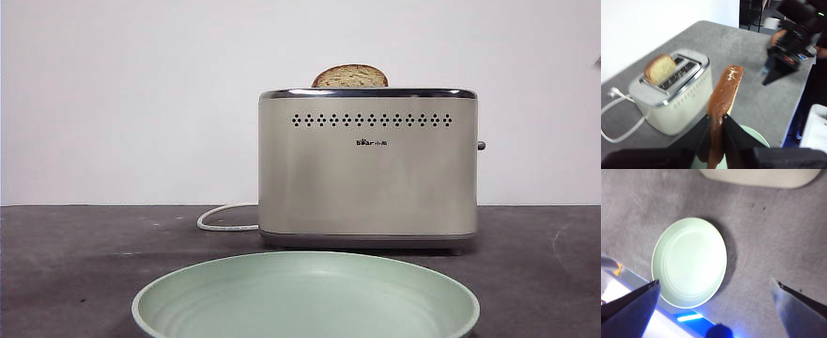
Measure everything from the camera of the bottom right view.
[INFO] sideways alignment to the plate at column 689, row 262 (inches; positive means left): 2.4
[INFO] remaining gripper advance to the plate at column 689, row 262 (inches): 8.5
